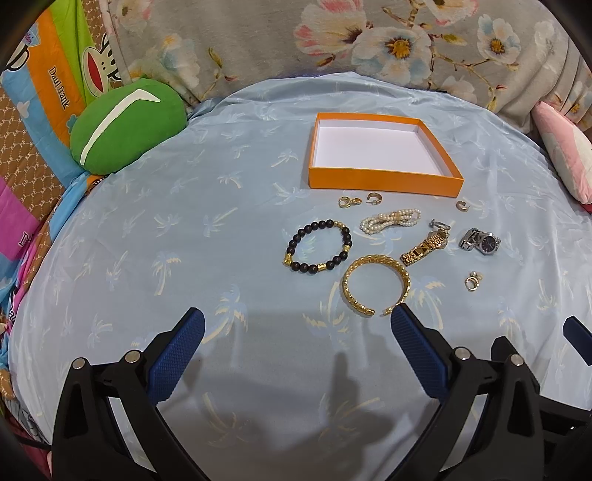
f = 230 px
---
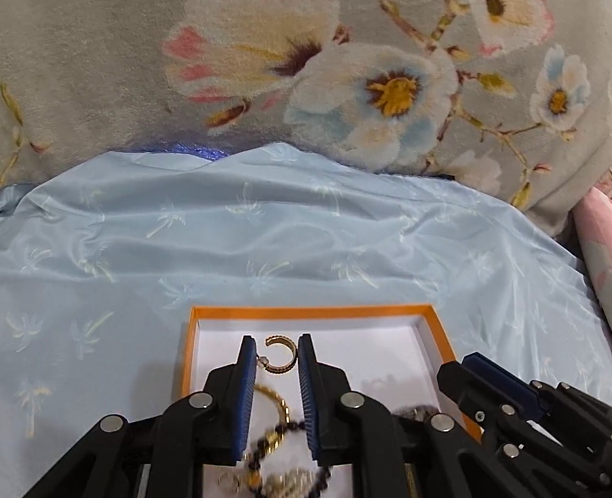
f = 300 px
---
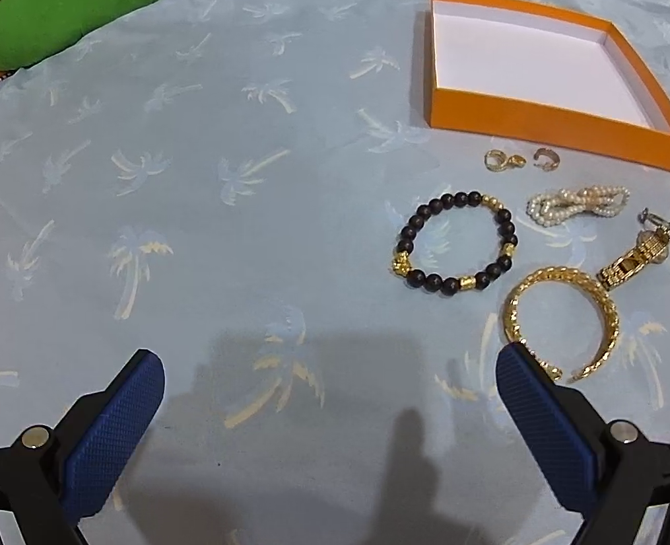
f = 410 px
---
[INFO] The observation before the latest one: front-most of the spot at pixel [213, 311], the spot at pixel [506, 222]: spot at pixel [213, 311]
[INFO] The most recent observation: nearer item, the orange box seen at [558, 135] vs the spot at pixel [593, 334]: spot at pixel [593, 334]
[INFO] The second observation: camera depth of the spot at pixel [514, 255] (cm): 36
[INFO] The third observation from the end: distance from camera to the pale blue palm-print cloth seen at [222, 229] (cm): 25
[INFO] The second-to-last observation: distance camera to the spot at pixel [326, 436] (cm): 7
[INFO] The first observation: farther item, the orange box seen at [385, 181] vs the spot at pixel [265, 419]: orange box seen at [385, 181]
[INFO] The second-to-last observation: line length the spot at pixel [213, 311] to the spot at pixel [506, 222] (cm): 47
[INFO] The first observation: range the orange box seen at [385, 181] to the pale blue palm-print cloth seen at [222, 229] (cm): 20
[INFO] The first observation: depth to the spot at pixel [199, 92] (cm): 52
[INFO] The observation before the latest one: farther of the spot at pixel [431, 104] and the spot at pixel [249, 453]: spot at pixel [431, 104]
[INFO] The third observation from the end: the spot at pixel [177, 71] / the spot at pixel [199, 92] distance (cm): 10
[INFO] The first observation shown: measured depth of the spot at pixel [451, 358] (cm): 6
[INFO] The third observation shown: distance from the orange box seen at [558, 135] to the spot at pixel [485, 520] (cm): 23
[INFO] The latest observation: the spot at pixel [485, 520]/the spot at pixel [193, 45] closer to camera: spot at pixel [485, 520]
